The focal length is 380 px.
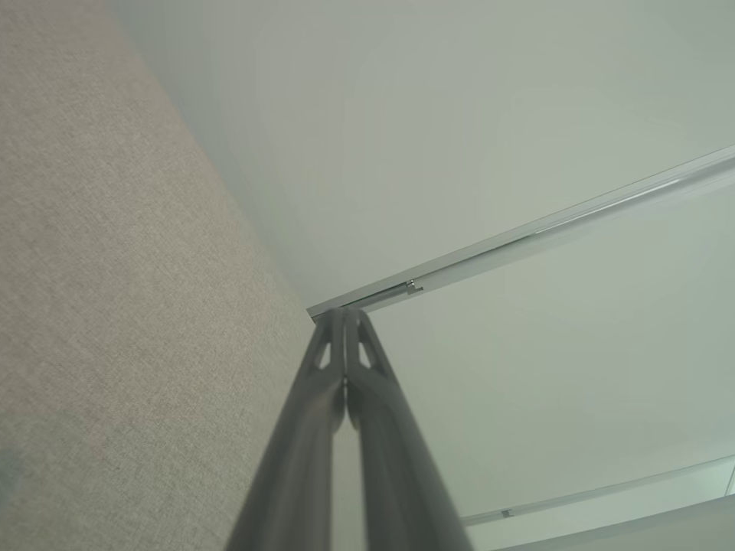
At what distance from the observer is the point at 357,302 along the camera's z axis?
0.810m

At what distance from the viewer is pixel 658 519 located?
121.6cm

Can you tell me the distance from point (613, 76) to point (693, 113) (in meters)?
0.171

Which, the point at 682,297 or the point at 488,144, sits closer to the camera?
the point at 488,144

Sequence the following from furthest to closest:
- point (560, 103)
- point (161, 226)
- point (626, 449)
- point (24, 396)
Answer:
point (626, 449), point (560, 103), point (161, 226), point (24, 396)

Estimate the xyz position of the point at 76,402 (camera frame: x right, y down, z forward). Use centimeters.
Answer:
(-13.0, 5.7, 15.6)

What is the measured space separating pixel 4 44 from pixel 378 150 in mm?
515

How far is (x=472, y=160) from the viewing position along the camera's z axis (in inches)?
26.54

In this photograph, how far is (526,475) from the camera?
1.148m

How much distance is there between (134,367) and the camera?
0.191 metres

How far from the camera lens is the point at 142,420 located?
0.182 meters

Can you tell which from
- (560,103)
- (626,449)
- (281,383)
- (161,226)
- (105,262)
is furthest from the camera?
(626,449)

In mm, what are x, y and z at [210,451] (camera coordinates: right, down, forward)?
(-95, 107, 215)

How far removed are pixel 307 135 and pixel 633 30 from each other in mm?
525

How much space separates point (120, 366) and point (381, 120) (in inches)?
21.95

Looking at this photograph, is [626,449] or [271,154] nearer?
[271,154]

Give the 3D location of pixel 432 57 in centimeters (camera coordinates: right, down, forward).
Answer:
(9.9, -33.3, 58.5)

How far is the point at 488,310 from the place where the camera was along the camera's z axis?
0.848 metres

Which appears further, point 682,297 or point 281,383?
point 682,297

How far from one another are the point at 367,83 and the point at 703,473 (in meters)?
1.541

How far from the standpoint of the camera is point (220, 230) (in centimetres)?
34.4

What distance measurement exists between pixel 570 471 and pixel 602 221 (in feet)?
2.742

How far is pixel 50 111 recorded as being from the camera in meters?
0.208
